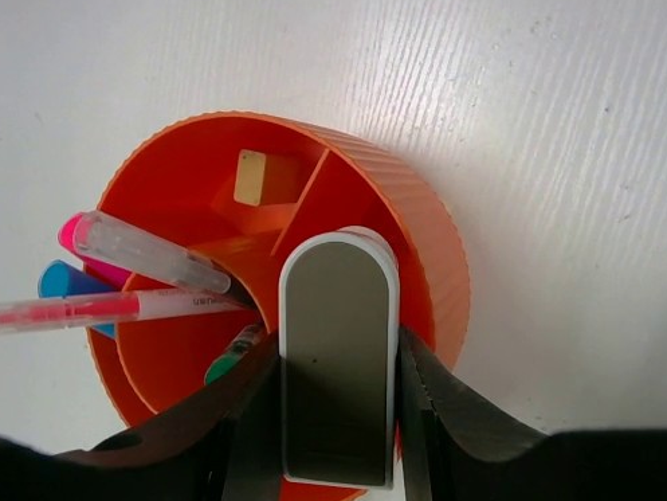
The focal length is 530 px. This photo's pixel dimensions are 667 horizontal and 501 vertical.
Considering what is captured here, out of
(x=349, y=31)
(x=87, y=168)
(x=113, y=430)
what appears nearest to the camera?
(x=349, y=31)

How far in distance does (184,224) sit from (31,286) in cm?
20.0

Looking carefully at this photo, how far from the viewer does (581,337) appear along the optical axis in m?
0.231

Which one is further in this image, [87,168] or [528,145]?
[87,168]

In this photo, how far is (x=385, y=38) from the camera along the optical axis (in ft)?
0.822

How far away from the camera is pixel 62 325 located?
0.518 feet

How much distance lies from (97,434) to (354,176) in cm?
29.2

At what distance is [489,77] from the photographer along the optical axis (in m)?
0.234

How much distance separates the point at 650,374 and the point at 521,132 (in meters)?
0.120

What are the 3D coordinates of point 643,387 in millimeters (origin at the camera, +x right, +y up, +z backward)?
(136, -60, -222)

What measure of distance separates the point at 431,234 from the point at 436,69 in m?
0.100

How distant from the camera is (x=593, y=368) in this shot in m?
0.230

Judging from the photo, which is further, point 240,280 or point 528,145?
point 528,145

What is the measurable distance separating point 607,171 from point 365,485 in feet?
0.553

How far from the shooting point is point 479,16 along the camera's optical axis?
0.232 metres

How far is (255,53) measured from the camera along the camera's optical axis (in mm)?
279

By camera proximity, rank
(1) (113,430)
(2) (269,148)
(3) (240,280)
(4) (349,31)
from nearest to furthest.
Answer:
1. (3) (240,280)
2. (2) (269,148)
3. (4) (349,31)
4. (1) (113,430)

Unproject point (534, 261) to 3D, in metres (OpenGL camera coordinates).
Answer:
(0.091, -0.005, -0.235)

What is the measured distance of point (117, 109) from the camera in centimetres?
32.2

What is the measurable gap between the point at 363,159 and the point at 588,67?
11.7 cm

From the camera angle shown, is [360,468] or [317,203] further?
[317,203]

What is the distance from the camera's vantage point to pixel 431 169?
24.9 centimetres

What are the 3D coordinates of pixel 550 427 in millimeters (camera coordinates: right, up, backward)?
(102, -84, -241)
